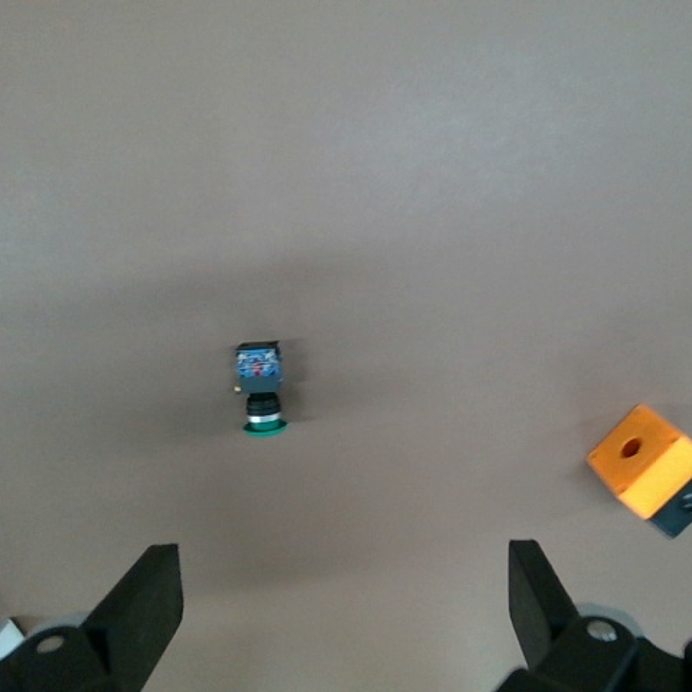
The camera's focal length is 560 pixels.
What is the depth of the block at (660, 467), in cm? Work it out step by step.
True size ≈ 7.3 cm
Opposite edges: (625, 503), (690, 438)
Apparent size = √((690 − 625)² + (503 − 438)²) = 92 px
Distance = focal length × true size / apparent size = 560 × 7.3 / 92 = 44.4 cm
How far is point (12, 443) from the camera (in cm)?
50.8
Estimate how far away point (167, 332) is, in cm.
48.5
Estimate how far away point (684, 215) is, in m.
0.47
